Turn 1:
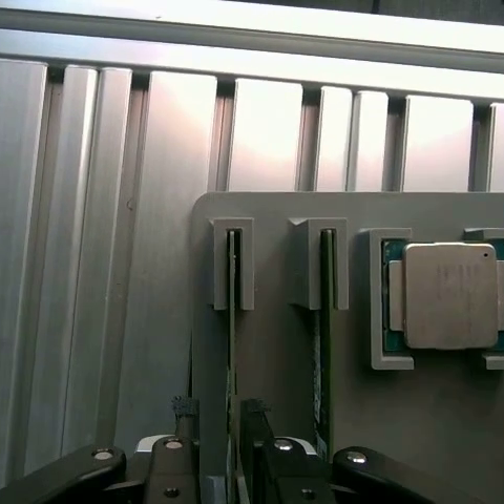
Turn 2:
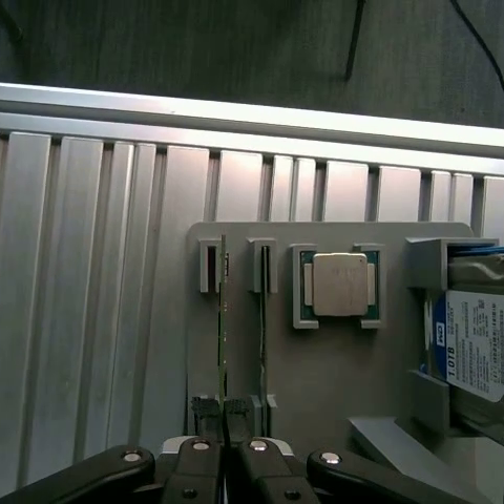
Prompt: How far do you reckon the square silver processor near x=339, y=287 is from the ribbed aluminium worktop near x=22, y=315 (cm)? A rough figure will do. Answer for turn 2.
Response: Straight-line distance, the square silver processor near x=339, y=287 to the ribbed aluminium worktop near x=22, y=315: 23 cm.

